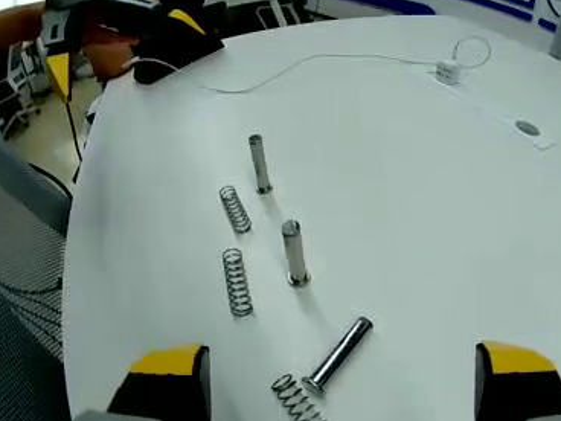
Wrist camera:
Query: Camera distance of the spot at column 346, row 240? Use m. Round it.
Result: 0.26 m
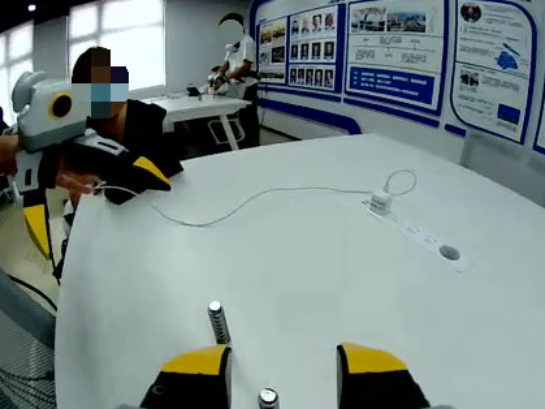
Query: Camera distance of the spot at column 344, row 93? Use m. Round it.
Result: 2.77 m
